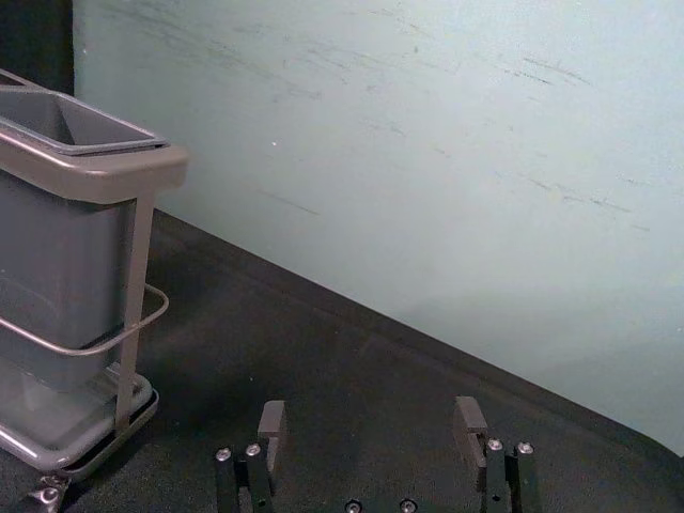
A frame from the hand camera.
Q1. Tell me how far into the scene the surface at 424,185 sits, measured from the camera.
A1. That's 66.9 cm.

Q2. Check the photo: how much farther is the surface at 574,249 than the surface at 302,472?
A2. I'd say 38.2 cm.

Q3. How much more depth does the surface at 607,239 have than the surface at 642,57?
A3. The surface at 607,239 is farther by 8.8 cm.

Q4. Give the depth of the surface at 201,17 relative to the camera.
A4. It's 68.4 cm away.

Q5. For the log: distance between the surface at 277,119 and the surface at 642,57?
A5. Best guess: 52.0 cm.

